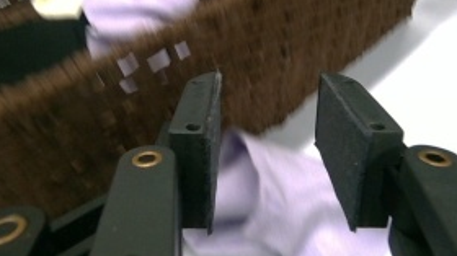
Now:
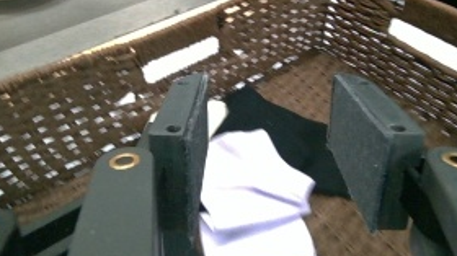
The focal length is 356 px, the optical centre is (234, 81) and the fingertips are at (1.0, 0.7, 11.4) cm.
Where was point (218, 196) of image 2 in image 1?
[108, 18]
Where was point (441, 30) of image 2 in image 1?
out of view
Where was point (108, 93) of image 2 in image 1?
out of view
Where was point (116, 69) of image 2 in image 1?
out of view
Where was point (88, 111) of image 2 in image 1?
out of view
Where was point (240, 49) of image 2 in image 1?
out of view
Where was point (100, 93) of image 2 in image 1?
out of view
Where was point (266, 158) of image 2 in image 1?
out of view
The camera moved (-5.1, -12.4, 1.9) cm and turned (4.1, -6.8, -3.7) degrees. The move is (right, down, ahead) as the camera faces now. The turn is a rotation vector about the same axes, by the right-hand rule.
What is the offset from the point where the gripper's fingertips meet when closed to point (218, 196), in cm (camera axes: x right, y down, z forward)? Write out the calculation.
Match in image 1: (108, 18)
Lens distortion: small
Corrected for the turn = (108, 18) rotated by (-4.1, 6.8, 3.7) degrees = (158, 39)
Shift in y = 39 - 196 = -157 px
Pixels from centre = 39 - 81 = -42 px
Depth = (focal length * move down - pixels from centre * move ahead) / shift = (356 * (-12.4) - (-42) * 1.9) / (-157) = (-4414.4 - (-79.8)) / (-157) = -4334.6 / (-157) = 27.6 cm
Right of the camera = (x - centre x) * depth / focal length = (218 - 234) * 27.6 / 356 = -1.2 cm
Down from the camera = (y - centre y) * depth / focal length = (196 - 81) * 27.6 / 356 = 8.9 cm
Offset = (right, down, depth) - fingertips = (-1.2, 8.9, 27.6) - (1.0, 0.7, 11.4) = (-2.2, 8.2, 16.2) cm
Between the fingers? no
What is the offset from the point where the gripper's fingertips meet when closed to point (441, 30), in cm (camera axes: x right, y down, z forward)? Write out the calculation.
Match in image 1: out of view, so can't triangulate
Estimated depth ≈ 30.3 cm
Right of the camera ≈ 17.8 cm
Down from the camera ≈ -4.4 cm
Offset = (right, down, depth) - fingertips = (17.8, -4.4, 30.3) - (1.0, 0.7, 11.4) = (16.8, -5.1, 18.9) cm
Between the fingers? no
